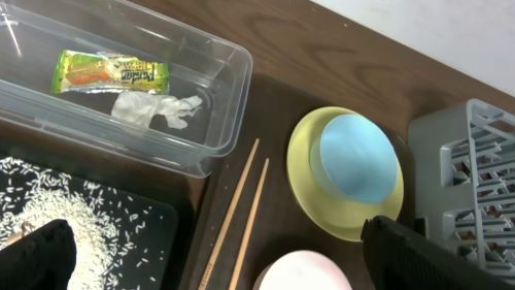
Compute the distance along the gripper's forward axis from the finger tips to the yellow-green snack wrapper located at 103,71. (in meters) 0.320 meters
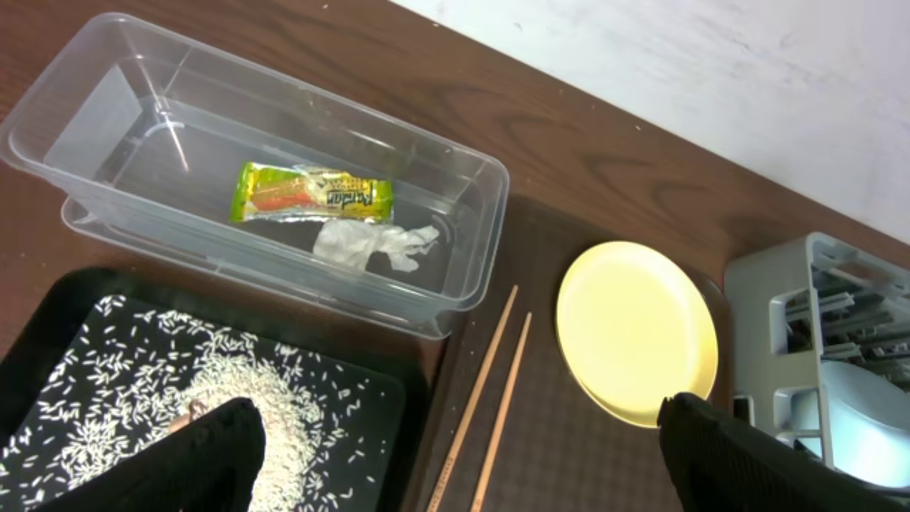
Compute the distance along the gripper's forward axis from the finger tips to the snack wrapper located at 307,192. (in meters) 0.322 meters
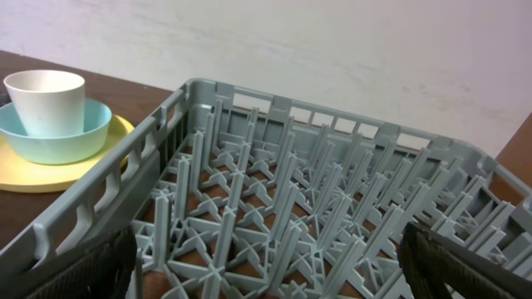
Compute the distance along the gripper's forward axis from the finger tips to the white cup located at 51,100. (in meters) 0.222 meters
